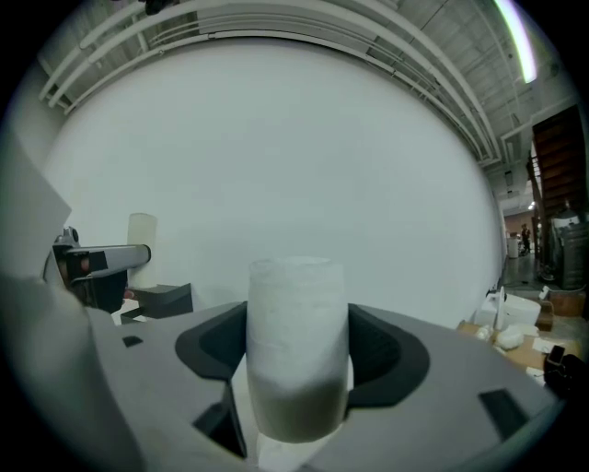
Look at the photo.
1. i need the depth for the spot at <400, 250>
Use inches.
About 13.5 in from the camera.
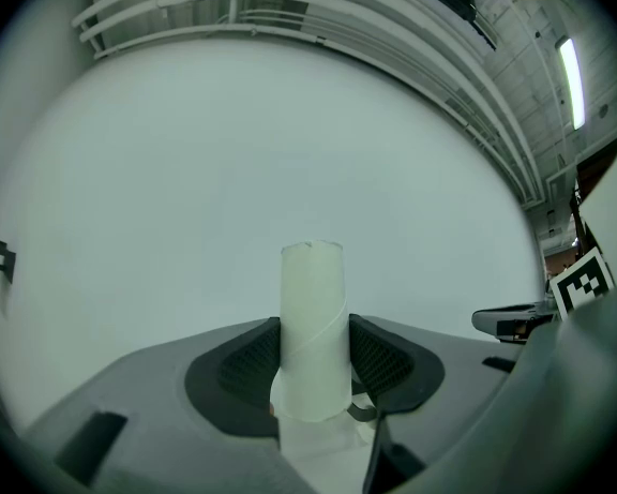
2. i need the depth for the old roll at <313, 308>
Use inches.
About 3.5 in from the camera.
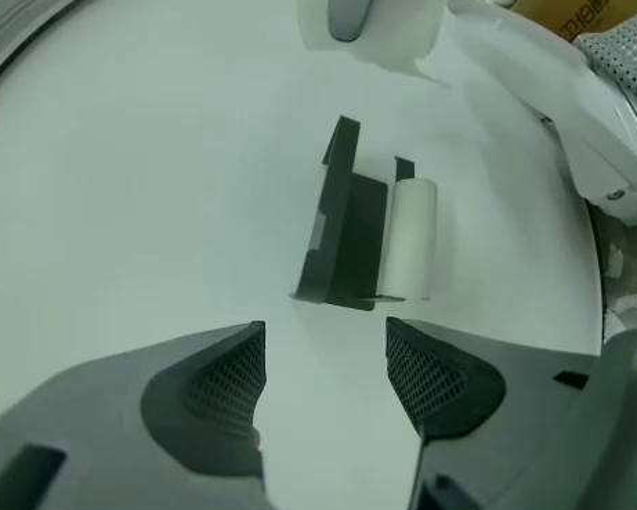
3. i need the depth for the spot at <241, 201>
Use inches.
About 8.4 in from the camera.
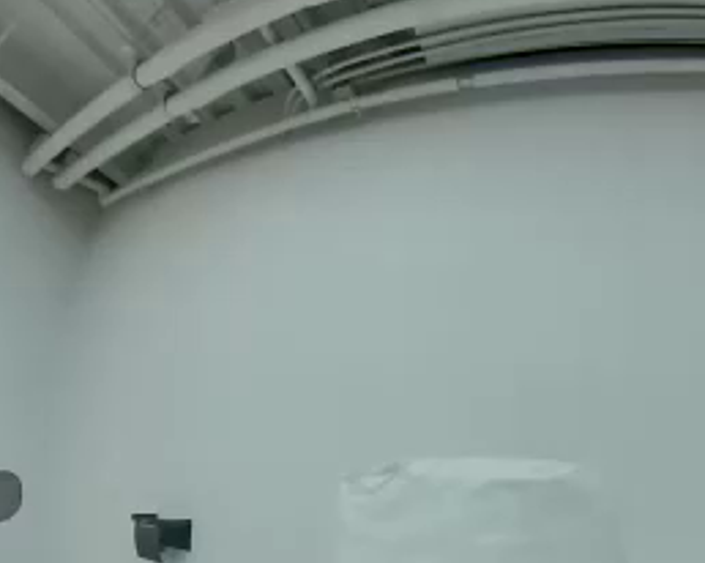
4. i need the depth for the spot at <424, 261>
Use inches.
About 45.4 in from the camera.
